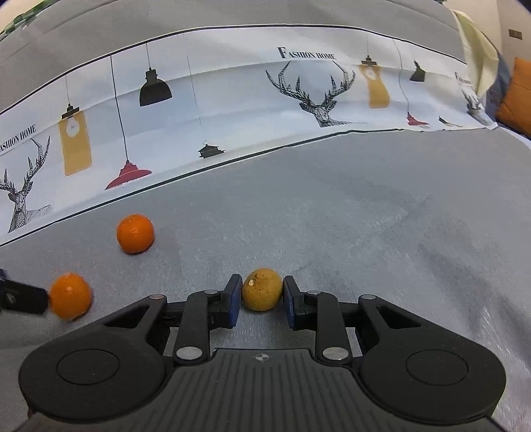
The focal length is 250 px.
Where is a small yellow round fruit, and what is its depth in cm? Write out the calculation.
Pixel: (262, 287)
Edges: (252, 309), (273, 270)
Span in the image = sqrt((273 - 252)^2 + (309 - 270)^2) = 44 px
Physical span: about 2.4 cm
Depth = focal length * physical span / span in the image = 250 * 2.4 / 44 = 13.6 cm
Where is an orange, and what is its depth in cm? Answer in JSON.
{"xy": [135, 233], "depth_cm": 19.7}
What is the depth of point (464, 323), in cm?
10.9
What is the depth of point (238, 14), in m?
0.337
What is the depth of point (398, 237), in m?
0.183
